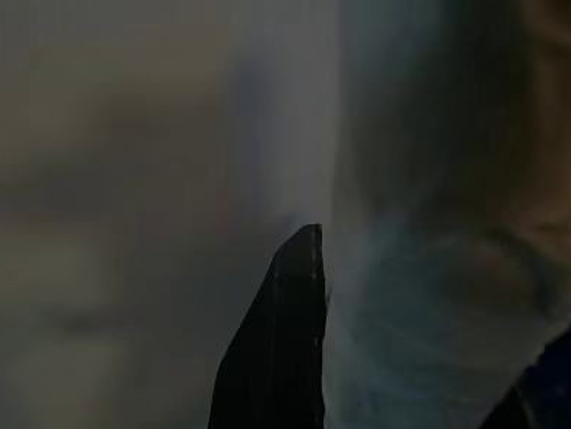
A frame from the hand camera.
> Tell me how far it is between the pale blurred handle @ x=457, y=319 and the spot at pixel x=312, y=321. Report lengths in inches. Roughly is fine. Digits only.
1
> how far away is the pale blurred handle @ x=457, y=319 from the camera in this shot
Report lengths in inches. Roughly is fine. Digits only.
2
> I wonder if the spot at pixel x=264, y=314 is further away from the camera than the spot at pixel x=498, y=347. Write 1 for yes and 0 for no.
1
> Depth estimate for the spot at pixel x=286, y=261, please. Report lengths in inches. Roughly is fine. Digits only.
3
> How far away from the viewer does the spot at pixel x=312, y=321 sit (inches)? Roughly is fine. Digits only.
3
